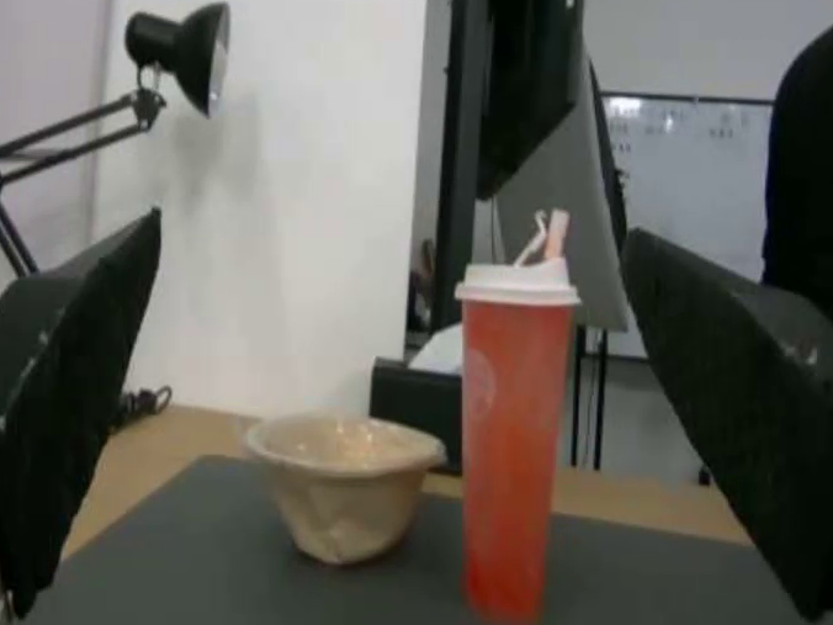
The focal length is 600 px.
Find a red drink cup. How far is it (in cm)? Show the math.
Pixel: (513, 438)
Endpoints: (462, 419), (561, 416)
Size in the image = √((561 − 462)² + (419 − 416)²) = 99 px
Actual size ≈ 7.0 cm
Distance = focal length × actual size ÷ size in the image = 600 × 7.0 ÷ 99 = 42.4 cm
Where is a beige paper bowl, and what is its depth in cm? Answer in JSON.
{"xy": [346, 482], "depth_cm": 45.2}
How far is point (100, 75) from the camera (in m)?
1.005
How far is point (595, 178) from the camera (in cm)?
178.3
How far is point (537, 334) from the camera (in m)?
0.420
